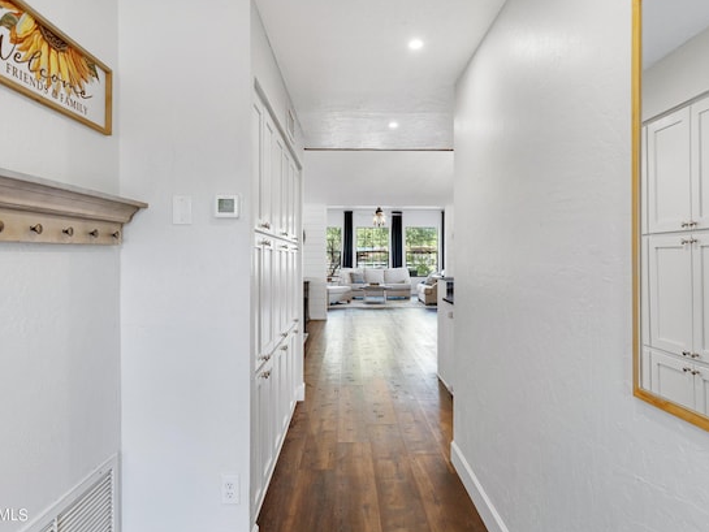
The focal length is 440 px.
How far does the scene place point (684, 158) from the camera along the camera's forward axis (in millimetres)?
870

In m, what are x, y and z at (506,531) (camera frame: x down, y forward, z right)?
(1.11, 1.84, 0.64)

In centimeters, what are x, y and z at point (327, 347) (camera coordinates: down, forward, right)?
(115, 616, -38)

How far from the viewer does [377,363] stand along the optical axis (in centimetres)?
530

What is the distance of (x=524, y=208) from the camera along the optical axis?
5.58ft

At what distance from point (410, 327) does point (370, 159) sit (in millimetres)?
3380

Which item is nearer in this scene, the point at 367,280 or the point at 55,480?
the point at 55,480

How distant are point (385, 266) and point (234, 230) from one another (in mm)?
11250

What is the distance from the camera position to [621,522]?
110cm

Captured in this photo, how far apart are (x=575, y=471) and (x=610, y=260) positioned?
0.65 m

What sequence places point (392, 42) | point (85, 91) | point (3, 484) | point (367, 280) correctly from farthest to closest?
point (367, 280), point (392, 42), point (85, 91), point (3, 484)

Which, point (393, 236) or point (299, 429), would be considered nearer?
point (299, 429)

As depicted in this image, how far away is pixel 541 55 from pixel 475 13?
613mm

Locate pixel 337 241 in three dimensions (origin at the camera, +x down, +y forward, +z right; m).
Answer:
(-0.72, 12.70, -0.49)

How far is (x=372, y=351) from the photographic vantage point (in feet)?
19.5

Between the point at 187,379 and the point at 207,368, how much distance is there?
9 cm

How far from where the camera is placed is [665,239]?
0.93 meters

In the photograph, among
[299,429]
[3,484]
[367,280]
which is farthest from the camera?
[367,280]

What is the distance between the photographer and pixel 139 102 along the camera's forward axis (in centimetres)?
178

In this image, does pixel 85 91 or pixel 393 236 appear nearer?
pixel 85 91

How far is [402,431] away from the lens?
3.25 m

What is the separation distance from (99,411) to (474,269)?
185cm

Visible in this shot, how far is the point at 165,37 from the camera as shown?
1783 millimetres
